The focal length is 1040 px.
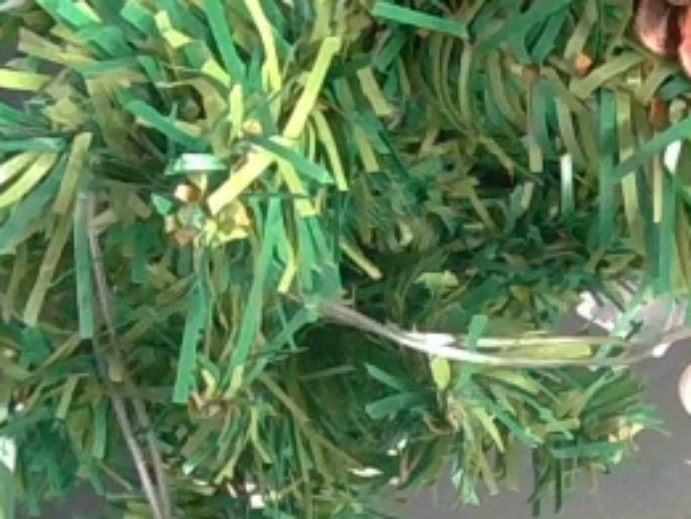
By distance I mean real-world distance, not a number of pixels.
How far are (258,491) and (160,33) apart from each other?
8.9cm

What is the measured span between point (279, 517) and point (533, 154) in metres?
0.09

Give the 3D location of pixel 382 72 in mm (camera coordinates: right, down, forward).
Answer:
(6, -27, 158)

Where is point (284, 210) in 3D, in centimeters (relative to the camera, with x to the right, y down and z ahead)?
(-0.7, -0.6, 13.1)

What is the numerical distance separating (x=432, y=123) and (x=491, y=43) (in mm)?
46

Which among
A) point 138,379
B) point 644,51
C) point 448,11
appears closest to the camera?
point 644,51

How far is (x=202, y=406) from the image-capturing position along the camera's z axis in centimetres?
15.4

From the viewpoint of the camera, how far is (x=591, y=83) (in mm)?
135

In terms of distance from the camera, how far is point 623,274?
0.563ft

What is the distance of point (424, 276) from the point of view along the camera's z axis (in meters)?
0.17

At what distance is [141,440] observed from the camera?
18.4 cm

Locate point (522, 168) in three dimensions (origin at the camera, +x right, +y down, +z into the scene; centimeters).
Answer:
(3.1, -1.6, 18.4)

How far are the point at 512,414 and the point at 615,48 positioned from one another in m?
0.07

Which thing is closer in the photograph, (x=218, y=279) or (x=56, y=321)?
(x=218, y=279)

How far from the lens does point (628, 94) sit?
0.13 m

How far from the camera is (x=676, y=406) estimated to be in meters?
0.39

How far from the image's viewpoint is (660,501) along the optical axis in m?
0.38

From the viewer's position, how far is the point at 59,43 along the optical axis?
13.8 cm

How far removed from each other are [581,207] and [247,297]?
0.07m

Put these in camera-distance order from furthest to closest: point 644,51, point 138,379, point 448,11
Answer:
1. point 138,379
2. point 448,11
3. point 644,51

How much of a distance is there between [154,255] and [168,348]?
0.02m

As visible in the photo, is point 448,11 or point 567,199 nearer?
point 448,11

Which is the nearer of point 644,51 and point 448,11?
point 644,51
